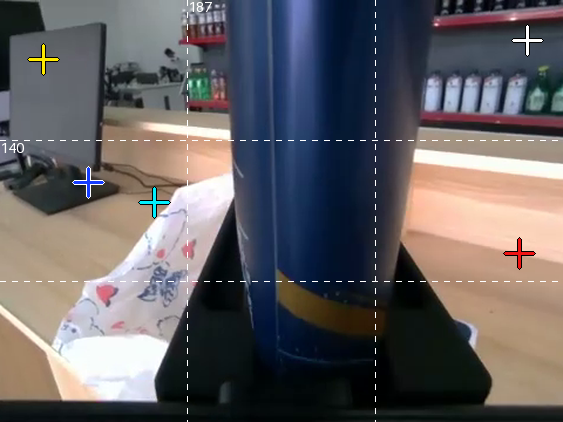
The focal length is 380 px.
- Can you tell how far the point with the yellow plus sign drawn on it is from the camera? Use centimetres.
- The depth is 88.6 cm.
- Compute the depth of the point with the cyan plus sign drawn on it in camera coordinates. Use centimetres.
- About 85.4 cm.
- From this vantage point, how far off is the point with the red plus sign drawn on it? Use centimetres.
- I'd say 59.6 cm.
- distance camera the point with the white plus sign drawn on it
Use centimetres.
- Close to 187.1 cm.
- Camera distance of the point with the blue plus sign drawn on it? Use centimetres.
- Somewhere near 99.0 cm.
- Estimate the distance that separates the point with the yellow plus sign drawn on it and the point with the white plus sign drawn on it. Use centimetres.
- They're about 206.7 cm apart.
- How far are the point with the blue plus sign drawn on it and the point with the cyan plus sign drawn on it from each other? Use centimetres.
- Roughly 26.4 cm.
